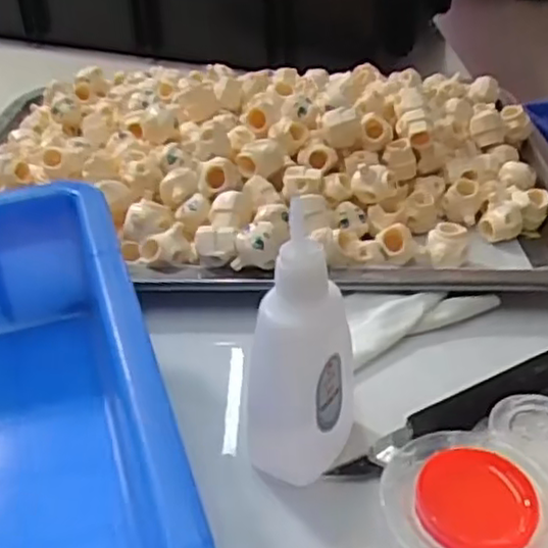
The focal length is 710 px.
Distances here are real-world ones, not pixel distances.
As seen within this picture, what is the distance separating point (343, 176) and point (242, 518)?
0.621 feet

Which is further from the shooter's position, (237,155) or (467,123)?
(467,123)

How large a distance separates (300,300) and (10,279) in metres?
0.144

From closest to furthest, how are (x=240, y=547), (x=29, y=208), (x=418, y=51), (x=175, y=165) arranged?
(x=240, y=547), (x=29, y=208), (x=175, y=165), (x=418, y=51)

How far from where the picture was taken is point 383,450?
251mm

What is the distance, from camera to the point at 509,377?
274 mm

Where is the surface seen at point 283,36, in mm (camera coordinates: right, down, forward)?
(9, -223, 653)

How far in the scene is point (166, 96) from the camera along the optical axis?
1.482 ft

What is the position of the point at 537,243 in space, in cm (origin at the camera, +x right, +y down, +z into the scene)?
(13.6, -1.6, 36.6)

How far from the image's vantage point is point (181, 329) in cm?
31.6

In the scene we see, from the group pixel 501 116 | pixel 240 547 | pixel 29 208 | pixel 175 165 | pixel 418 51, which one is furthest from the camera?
pixel 418 51

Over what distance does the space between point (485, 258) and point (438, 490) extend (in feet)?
0.735

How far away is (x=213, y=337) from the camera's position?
0.310m

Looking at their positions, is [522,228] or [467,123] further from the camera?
[467,123]

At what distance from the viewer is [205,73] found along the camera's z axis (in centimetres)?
48.3

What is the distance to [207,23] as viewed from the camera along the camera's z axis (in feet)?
2.086

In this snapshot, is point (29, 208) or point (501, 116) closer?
point (29, 208)

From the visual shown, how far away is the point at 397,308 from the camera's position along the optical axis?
30.8 centimetres

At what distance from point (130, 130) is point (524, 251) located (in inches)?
8.96

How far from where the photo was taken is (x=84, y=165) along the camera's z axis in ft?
1.226

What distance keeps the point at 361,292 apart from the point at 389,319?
18 millimetres

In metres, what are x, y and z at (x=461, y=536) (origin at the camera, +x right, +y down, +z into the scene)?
(0.038, 0.053, 0.148)

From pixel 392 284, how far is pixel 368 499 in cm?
10.6
